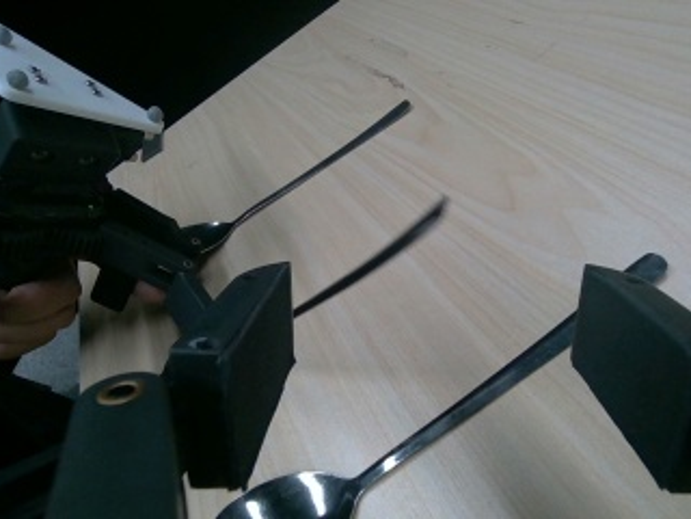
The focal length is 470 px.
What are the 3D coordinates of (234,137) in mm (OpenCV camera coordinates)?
(-87, -97, 380)

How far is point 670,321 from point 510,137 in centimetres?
18.0

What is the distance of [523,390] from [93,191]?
223mm

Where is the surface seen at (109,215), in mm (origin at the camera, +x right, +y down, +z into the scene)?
(-121, -23, 252)

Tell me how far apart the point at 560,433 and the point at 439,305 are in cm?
6.8

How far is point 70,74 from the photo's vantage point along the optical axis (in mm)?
219

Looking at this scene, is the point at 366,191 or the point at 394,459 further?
the point at 366,191

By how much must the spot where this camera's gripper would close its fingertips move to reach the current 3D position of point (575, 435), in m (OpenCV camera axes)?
(0.052, 0.048, 0.028)

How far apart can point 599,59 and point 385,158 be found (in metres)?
0.12

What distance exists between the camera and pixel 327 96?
349 millimetres

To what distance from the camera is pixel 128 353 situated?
10.85 inches

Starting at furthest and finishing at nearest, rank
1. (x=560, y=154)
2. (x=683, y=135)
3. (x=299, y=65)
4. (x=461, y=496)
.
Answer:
(x=299, y=65) > (x=560, y=154) > (x=683, y=135) > (x=461, y=496)

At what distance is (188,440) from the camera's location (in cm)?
7.3

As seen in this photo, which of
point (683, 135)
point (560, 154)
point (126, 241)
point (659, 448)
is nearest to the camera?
point (659, 448)

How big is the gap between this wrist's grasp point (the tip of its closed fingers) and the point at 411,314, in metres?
0.09

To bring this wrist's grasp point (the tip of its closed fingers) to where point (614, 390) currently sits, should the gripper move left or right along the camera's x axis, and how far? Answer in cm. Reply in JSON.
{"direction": "right", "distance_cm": 3.0}

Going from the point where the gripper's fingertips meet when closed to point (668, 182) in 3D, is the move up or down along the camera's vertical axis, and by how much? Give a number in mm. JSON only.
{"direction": "up", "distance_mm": 37}

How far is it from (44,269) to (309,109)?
0.20m

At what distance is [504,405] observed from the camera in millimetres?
155

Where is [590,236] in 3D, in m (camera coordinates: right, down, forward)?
(0.096, -0.009, 0.176)

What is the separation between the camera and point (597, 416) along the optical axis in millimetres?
139

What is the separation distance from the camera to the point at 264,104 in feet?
1.28

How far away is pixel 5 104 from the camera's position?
0.661ft

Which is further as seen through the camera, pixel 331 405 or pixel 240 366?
pixel 331 405

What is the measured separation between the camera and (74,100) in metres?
0.20

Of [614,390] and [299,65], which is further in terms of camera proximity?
[299,65]

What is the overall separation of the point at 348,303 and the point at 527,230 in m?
0.09
